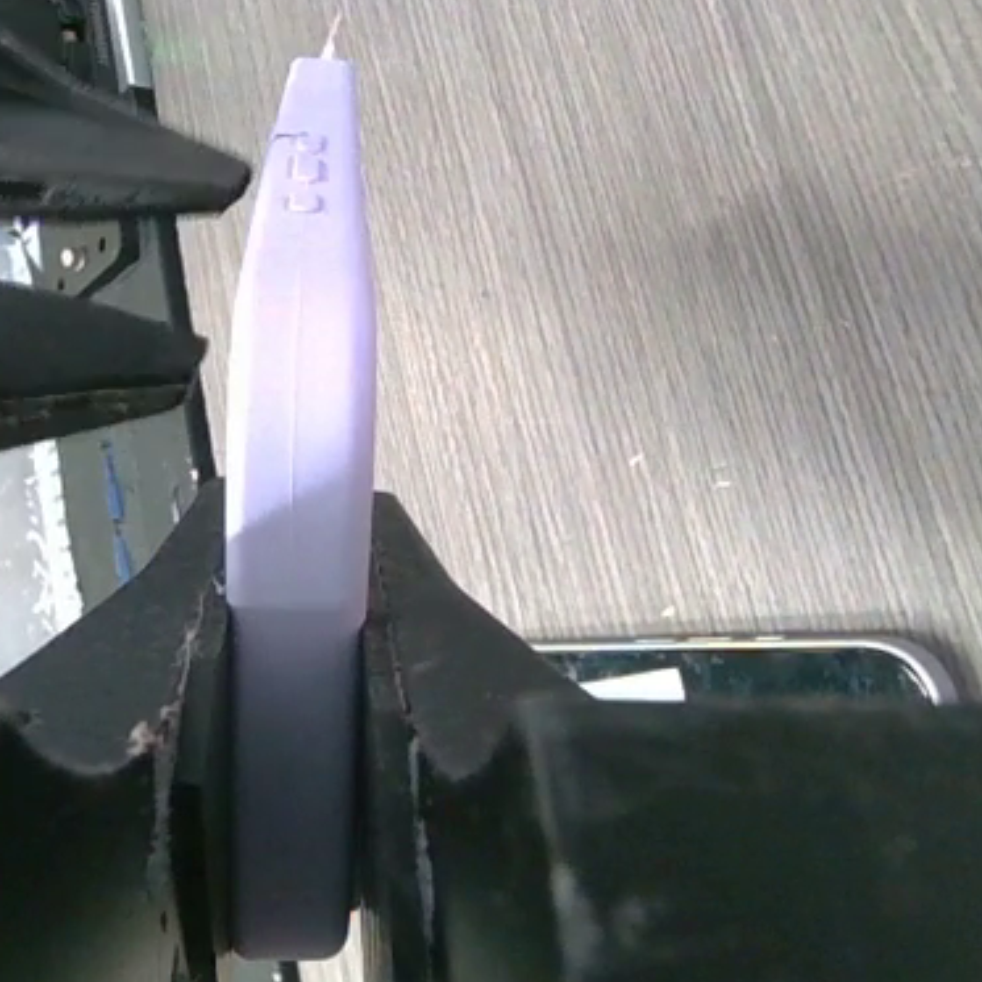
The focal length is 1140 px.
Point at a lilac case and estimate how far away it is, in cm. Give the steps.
Position in the image: (298, 367)
Endpoints: (228, 505), (370, 507)
Apparent span = √((370 − 228)² + (507 − 505)²) = 142 px
Physical span ≈ 1.2 cm
Depth = focal length × physical span / apparent span = 1140 × 1.2 / 142 = 9.6 cm
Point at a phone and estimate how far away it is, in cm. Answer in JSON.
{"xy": [841, 664], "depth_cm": 21.3}
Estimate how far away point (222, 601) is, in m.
0.10
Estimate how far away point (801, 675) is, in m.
0.22
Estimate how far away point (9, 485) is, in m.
0.54
